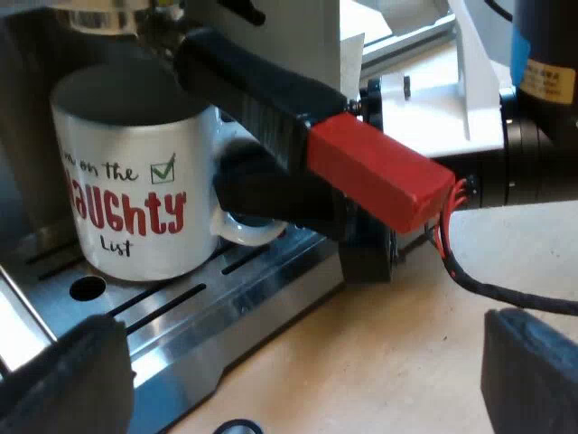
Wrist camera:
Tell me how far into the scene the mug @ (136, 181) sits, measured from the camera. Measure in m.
Estimated at 0.265 meters.
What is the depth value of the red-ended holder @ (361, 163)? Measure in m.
Its depth is about 0.169 meters.
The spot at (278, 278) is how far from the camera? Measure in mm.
I'd estimate 324 millimeters.
